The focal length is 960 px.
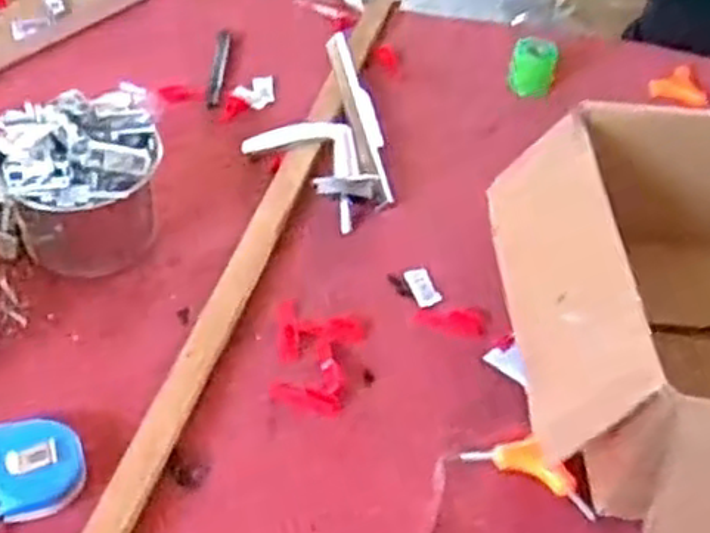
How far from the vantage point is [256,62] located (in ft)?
3.49

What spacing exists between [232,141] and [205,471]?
0.39 meters

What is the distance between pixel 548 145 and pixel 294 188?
0.24 m

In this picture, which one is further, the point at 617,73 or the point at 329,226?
the point at 617,73

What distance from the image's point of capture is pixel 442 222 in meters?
0.92

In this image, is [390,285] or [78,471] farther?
[390,285]

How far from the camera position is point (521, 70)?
1071 mm

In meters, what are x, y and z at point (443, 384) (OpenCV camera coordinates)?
(0.072, 0.096, 0.793)

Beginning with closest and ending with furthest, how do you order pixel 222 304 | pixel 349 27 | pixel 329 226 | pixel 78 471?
1. pixel 78 471
2. pixel 222 304
3. pixel 329 226
4. pixel 349 27

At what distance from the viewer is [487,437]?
75.2 cm

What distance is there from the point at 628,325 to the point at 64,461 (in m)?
0.41

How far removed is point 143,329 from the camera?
80.3cm

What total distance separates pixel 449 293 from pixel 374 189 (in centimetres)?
12.8

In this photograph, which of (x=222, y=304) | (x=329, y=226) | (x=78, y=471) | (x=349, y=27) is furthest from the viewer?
(x=349, y=27)

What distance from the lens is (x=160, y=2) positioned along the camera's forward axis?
45.43 inches

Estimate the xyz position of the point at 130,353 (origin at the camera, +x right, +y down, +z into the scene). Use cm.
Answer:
(-18.6, 7.2, 79.3)

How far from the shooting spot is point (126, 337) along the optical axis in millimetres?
800

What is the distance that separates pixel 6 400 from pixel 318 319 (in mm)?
257

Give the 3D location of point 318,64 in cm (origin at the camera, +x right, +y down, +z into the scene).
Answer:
(-4.1, -22.5, 105.5)

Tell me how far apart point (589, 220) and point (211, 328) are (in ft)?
1.01

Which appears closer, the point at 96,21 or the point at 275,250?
the point at 275,250

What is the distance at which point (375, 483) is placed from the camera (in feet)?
2.37

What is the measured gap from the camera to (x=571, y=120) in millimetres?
790
